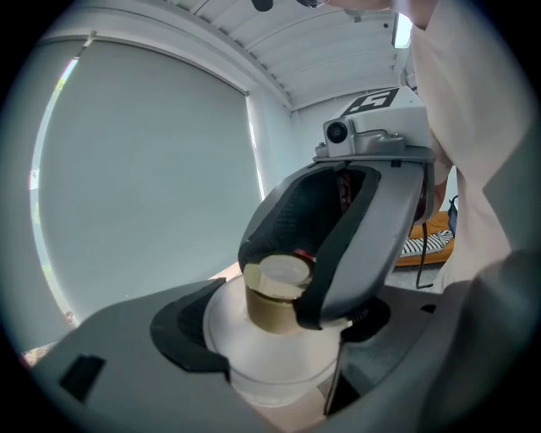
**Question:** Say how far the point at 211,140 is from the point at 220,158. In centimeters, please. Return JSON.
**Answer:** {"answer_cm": 16.9}

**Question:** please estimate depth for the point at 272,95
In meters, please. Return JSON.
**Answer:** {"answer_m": 1.502}

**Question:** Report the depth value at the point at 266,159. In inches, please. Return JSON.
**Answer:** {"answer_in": 55.0}

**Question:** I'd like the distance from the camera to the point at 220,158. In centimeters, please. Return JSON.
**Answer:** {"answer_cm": 100.9}

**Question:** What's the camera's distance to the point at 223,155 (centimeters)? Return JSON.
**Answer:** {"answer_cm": 104.0}

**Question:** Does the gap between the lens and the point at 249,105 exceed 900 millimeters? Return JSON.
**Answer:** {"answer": true}

